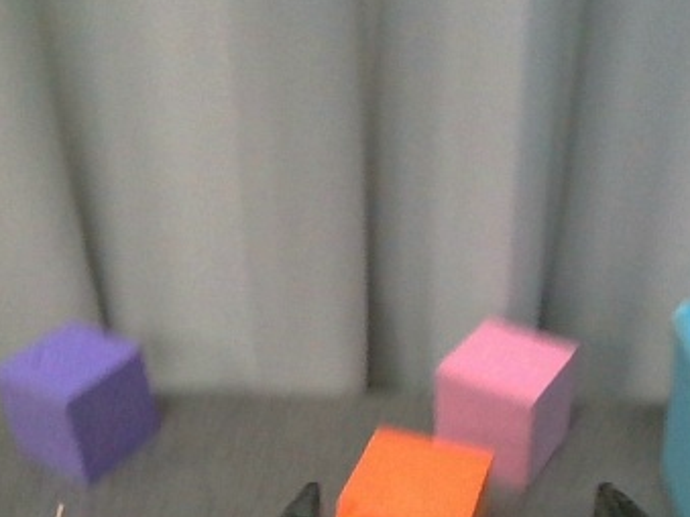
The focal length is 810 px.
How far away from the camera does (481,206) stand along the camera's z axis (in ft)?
1.557

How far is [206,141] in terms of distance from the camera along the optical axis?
0.470 meters

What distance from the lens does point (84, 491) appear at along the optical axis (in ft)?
1.434

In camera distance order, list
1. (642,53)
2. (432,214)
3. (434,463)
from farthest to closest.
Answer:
(432,214), (642,53), (434,463)

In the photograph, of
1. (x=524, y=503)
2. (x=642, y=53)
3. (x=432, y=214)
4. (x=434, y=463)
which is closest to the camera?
(x=434, y=463)

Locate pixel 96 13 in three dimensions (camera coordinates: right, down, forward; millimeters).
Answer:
(-136, -134, 460)

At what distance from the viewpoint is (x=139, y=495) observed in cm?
43.2

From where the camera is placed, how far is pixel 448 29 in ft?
1.450

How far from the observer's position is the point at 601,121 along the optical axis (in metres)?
0.469

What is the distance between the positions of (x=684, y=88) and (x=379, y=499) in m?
0.289

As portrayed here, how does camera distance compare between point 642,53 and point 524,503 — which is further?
point 642,53

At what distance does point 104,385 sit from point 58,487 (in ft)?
0.203

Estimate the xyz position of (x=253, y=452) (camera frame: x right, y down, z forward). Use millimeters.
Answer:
(-52, 111, 455)

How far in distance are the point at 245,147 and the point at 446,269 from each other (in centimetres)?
14.4

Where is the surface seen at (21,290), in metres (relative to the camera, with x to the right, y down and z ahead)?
(-0.202, 0.020, 0.513)

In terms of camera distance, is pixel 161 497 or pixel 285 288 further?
pixel 285 288

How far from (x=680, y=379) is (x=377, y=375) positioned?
212mm

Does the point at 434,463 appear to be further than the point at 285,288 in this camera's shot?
No

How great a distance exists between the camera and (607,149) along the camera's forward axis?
47.8 cm

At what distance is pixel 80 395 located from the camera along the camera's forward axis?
1.418 feet

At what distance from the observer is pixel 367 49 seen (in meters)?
0.455

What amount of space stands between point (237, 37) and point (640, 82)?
0.225 meters

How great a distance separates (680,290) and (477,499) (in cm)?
23.6
